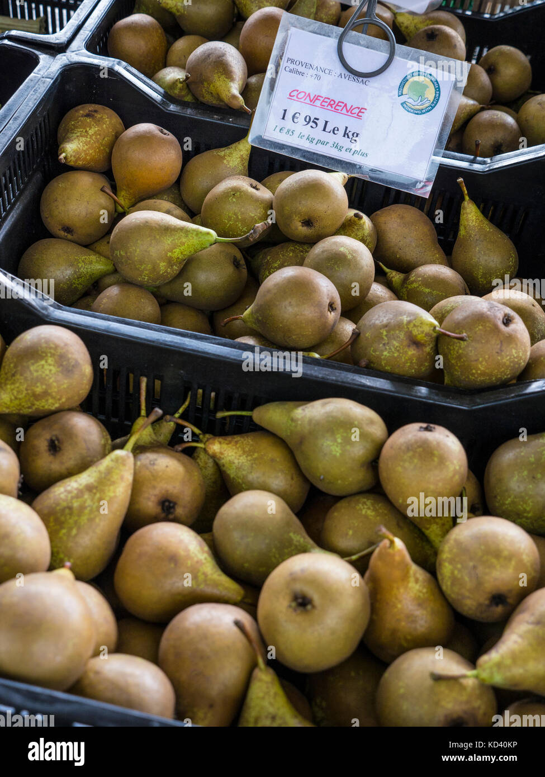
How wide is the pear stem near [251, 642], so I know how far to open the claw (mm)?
4 mm
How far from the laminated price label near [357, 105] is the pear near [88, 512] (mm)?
407 mm
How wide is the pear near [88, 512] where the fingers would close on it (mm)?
52 mm
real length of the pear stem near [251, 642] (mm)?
32 mm
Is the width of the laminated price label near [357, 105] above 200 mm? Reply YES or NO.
NO
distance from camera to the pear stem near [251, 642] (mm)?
572 mm
